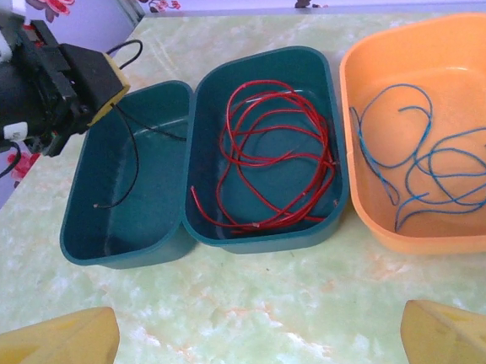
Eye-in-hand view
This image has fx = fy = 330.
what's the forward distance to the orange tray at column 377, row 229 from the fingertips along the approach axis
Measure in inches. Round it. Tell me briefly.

6 in ahead.

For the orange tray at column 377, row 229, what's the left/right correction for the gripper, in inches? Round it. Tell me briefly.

From here, 4 in to the right.

